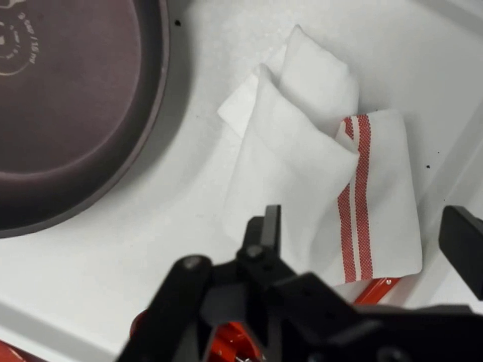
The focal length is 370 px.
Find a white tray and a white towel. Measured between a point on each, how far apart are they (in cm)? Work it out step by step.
White tray: at (454, 63), depth: about 31.0 cm
White towel: at (350, 225), depth: about 29.9 cm
Offset across the image: about 16.1 cm
Depth offset = 31.0 - 29.9 = 1.1 cm
Straight-line distance = sqrt(offset across the image^2 + depth offset^2) = sqrt(16.1^2 + 1.1^2) = 16.1 cm
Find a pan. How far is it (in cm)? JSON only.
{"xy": [71, 69], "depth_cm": 30.9}
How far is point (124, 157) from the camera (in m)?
0.284
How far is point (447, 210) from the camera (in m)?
0.168
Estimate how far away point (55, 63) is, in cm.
30.8
